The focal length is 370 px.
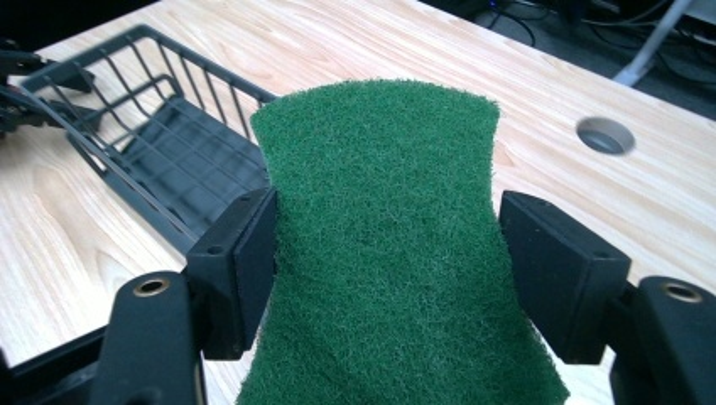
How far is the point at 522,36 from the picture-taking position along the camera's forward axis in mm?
1570

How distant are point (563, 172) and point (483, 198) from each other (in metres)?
0.258

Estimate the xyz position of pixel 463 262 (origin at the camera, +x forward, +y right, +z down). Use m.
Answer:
(0.089, 0.026, 0.015)

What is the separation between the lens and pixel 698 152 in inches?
12.65

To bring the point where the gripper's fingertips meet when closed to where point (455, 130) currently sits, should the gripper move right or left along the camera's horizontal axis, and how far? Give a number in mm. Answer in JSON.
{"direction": "right", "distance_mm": 18}

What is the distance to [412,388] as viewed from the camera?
80 mm

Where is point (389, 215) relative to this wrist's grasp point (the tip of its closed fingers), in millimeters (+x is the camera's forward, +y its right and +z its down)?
(-20, -1, -3)

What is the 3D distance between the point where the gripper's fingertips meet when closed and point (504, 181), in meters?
0.226

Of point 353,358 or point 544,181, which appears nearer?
point 353,358

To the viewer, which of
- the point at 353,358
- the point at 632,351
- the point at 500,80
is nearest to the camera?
the point at 632,351

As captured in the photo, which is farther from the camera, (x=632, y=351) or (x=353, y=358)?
(x=353, y=358)

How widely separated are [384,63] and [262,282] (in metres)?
0.368

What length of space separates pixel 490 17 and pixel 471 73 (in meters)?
1.505

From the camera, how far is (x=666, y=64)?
1.444 metres

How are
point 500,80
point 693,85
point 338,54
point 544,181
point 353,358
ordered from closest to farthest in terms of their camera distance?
point 353,358 → point 544,181 → point 500,80 → point 338,54 → point 693,85

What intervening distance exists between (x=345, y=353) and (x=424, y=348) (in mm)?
18

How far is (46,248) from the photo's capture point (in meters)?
0.277

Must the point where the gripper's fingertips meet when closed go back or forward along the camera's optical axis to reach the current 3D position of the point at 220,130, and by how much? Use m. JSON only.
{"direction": "forward", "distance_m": 0.176}

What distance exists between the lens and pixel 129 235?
0.923ft

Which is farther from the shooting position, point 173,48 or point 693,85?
point 693,85

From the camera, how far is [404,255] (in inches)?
3.51

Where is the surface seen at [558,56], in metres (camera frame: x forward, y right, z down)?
(1.489, 0.820, -0.595)

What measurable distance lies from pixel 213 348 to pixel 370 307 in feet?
0.113

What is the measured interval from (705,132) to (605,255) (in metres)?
0.389

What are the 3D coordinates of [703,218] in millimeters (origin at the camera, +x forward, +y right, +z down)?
(283, 268, 13)

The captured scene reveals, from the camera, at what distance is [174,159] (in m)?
0.278

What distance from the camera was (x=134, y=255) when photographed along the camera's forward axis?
0.271 meters
